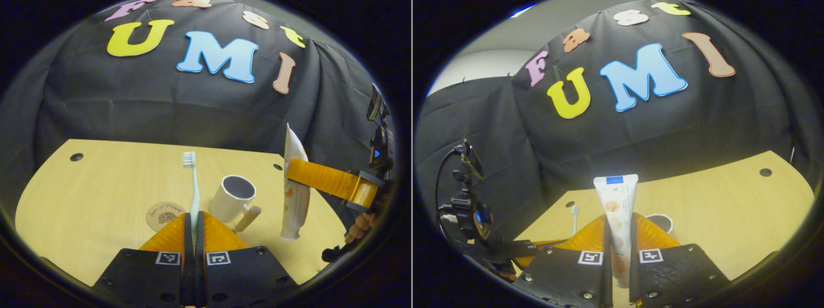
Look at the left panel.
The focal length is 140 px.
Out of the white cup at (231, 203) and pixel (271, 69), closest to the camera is the white cup at (231, 203).
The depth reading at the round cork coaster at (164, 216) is 301 millimeters.
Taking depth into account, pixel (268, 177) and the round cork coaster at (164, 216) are 492 millimeters apart.
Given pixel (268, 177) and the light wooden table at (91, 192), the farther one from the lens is pixel (268, 177).
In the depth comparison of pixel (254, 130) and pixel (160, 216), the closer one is pixel (160, 216).
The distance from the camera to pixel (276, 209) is 397 millimeters.
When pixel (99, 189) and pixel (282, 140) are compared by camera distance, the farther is pixel (282, 140).
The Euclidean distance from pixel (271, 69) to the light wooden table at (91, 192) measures 1070 millimeters.
